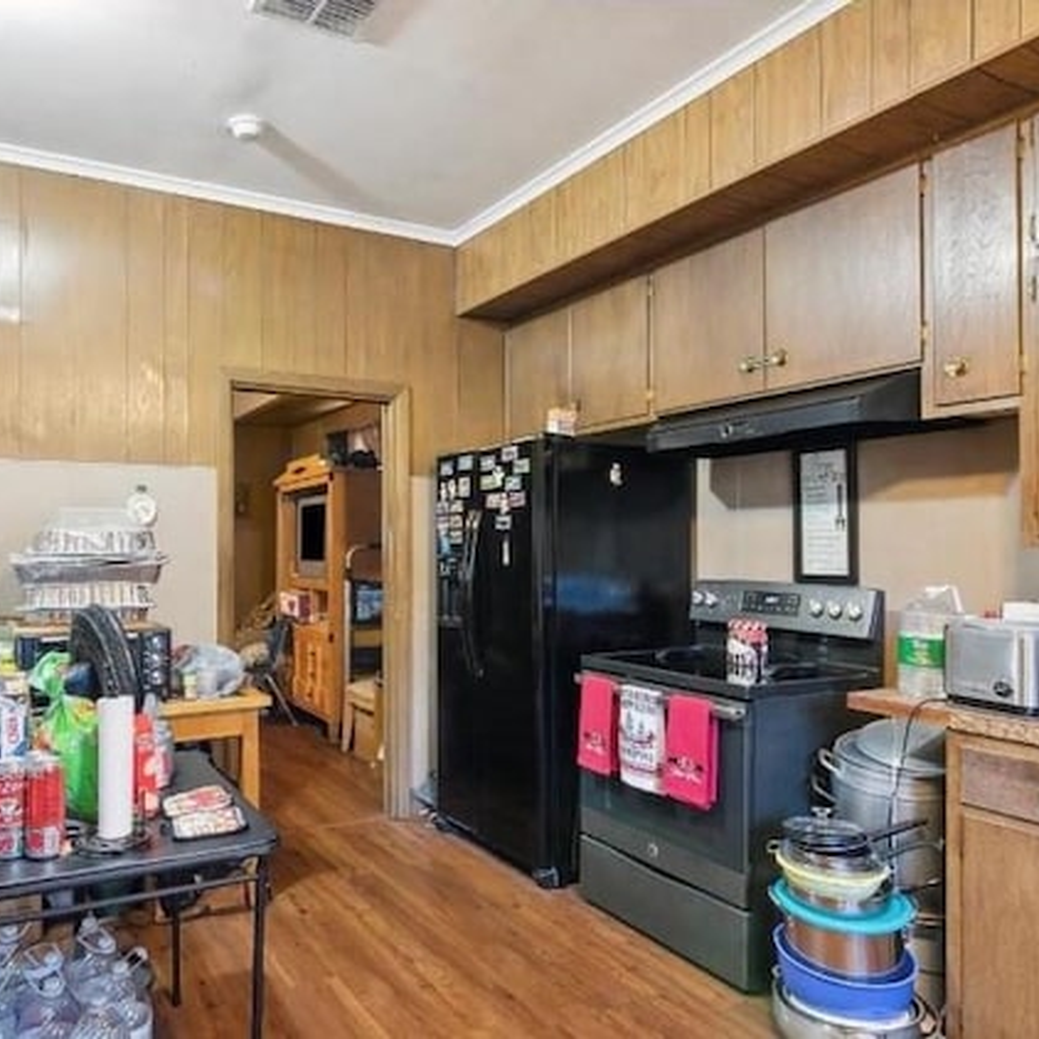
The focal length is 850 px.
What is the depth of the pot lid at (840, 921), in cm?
201.4
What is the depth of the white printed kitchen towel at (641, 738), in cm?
272.0
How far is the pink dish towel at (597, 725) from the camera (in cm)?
290.8
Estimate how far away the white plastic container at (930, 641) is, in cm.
215.6
